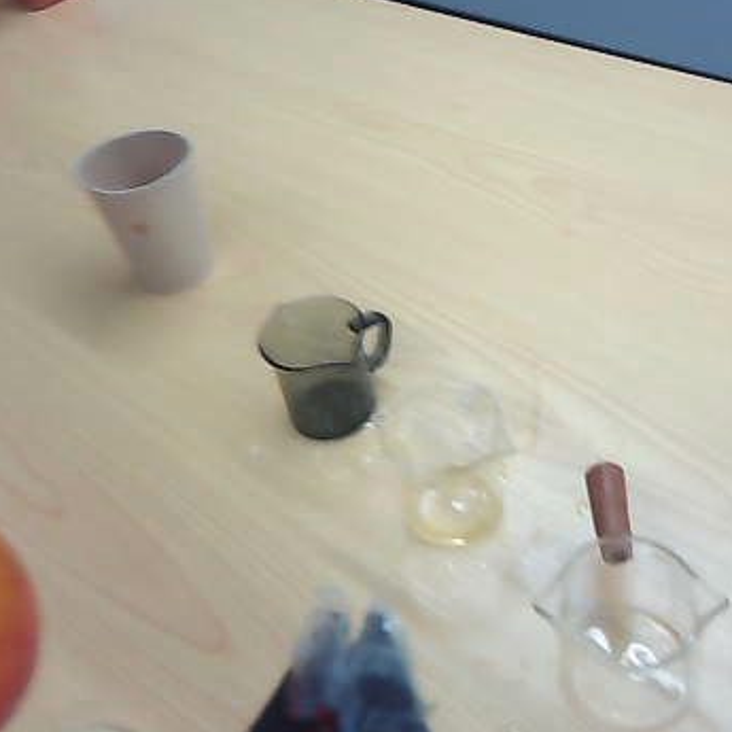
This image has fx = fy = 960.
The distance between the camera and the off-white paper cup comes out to 655 millimeters.
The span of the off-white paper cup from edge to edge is 60 millimeters.
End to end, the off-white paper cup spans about 110 millimeters.
